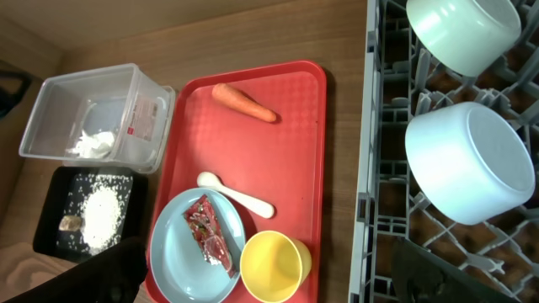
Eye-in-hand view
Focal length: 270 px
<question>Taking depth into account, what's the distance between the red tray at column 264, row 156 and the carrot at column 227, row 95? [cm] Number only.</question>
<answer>12.3</answer>
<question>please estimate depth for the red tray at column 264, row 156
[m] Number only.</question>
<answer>0.441</answer>
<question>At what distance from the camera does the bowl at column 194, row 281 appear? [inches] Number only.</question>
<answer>16.9</answer>
